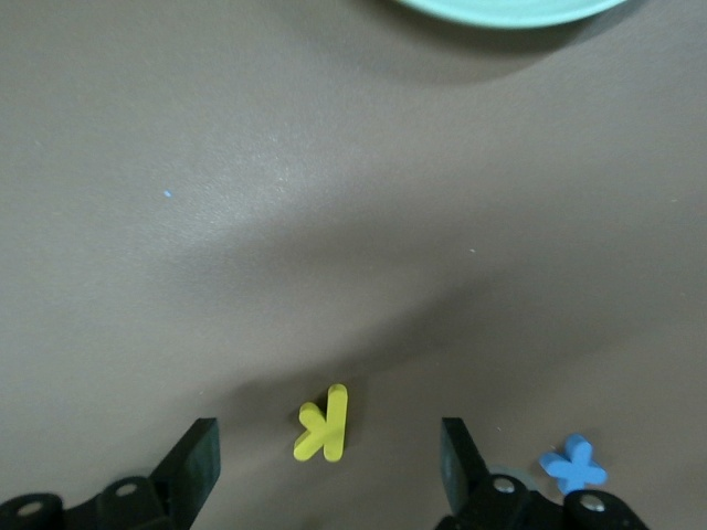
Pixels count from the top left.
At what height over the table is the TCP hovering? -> around 32 millimetres
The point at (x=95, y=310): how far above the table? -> around 0 millimetres
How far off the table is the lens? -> around 189 millimetres
